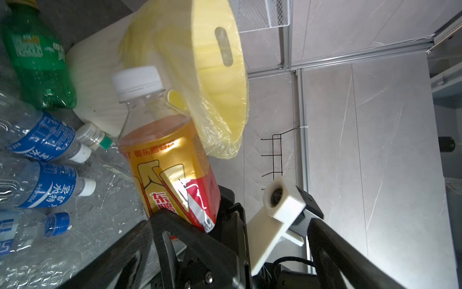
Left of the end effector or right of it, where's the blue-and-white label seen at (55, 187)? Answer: left
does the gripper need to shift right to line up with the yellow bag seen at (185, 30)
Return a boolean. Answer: false
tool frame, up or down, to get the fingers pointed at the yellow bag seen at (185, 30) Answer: up
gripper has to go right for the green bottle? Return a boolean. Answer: false
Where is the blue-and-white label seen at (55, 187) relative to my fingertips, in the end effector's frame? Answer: left: 26.4 cm / down: 8.6 cm / forward: 12.9 cm
